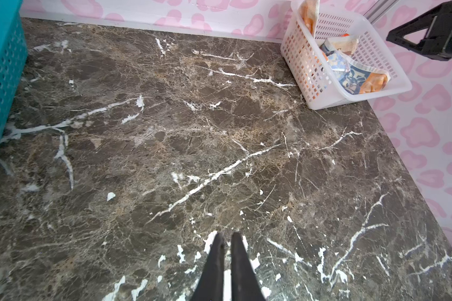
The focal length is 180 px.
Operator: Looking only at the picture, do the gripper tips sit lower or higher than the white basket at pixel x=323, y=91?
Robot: The gripper tips are lower in the picture.
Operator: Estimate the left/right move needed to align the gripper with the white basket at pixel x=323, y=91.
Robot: Roughly 21.8 cm to the right.
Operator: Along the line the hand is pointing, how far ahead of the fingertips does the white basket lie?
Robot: That'd be 33.4 cm.
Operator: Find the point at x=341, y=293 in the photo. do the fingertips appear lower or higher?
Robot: The fingertips are higher in the photo.
